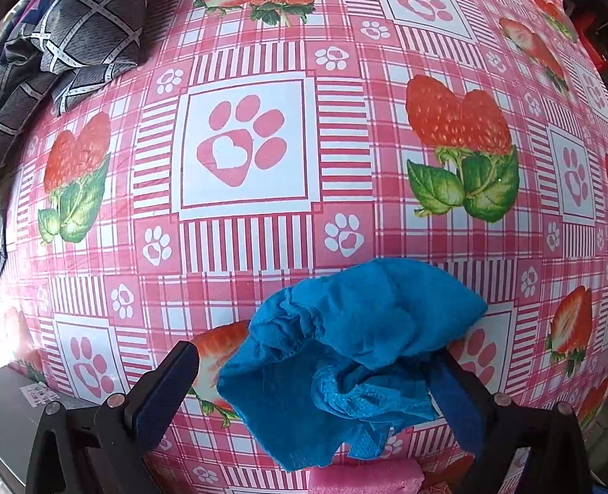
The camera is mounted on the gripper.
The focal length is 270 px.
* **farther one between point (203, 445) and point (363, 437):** point (203, 445)
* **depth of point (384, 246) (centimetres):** 12
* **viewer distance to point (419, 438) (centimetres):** 12
